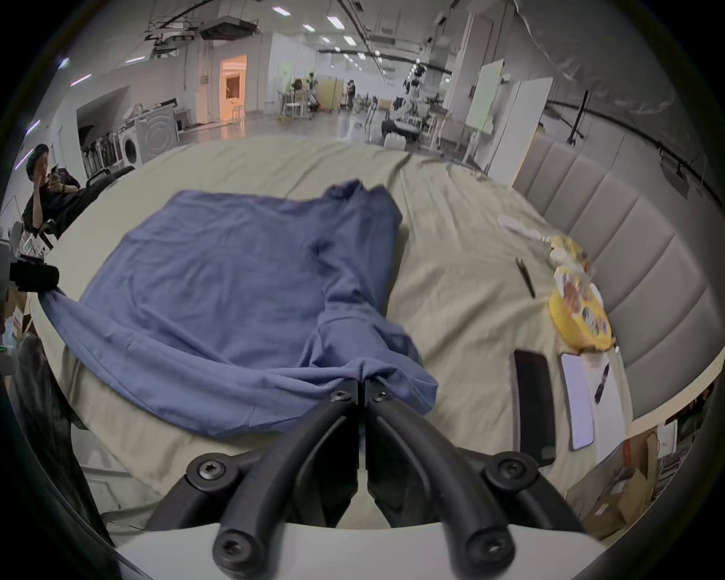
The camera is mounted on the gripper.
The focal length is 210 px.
The vector from the surface at (493, 168) to the surface at (201, 204) has a length of 346.6 cm.
The z-distance from the camera to the surface at (493, 168) is 243.2 cm.
In the real scene, the surface at (235, 279) and the surface at (298, 350) are separated by 13.1 cm, point to point.
